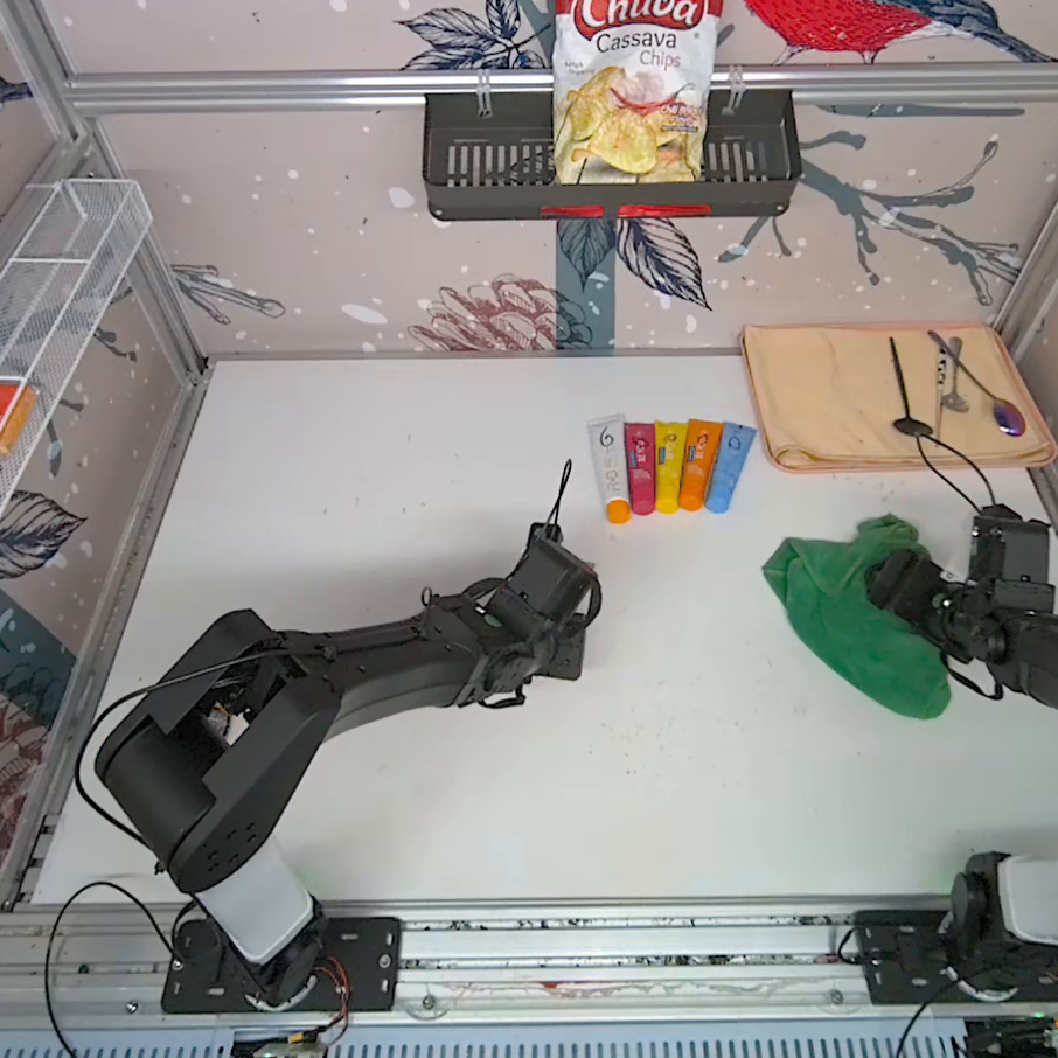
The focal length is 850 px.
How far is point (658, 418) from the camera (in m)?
1.16
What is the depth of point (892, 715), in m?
0.89
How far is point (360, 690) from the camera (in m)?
0.52
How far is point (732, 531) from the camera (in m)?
1.05
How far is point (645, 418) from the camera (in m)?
1.15
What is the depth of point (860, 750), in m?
0.87
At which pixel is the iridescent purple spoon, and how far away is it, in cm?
(1009, 420), 114.7 cm
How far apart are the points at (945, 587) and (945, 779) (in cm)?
22.1
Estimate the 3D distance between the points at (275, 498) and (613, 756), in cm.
52.6
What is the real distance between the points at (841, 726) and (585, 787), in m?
0.28
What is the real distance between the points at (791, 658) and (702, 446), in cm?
29.2
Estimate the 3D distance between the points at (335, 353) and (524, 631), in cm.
69.9
